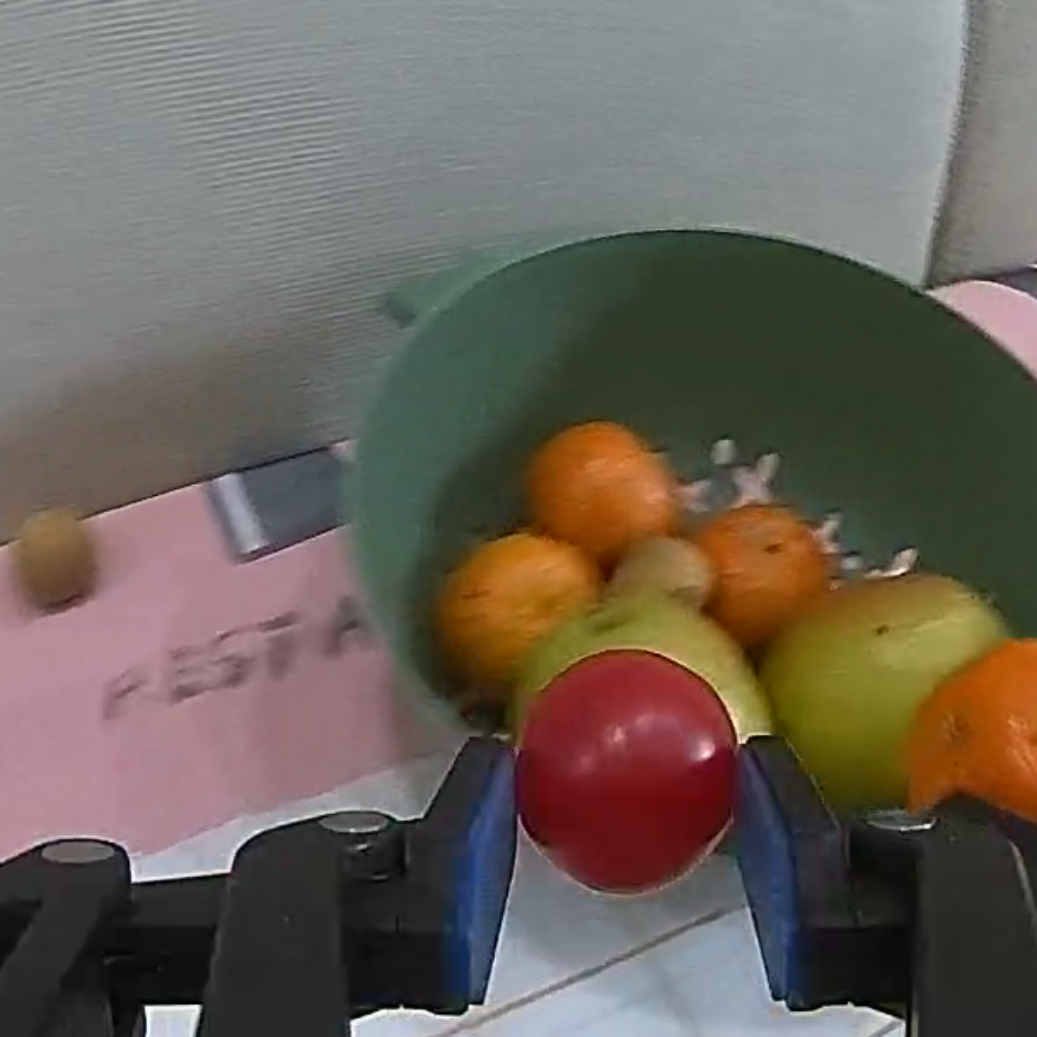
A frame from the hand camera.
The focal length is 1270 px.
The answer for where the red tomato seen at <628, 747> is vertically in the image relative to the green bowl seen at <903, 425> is down.
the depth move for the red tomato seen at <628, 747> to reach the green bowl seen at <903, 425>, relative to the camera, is farther
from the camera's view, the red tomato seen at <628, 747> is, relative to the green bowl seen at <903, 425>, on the left.
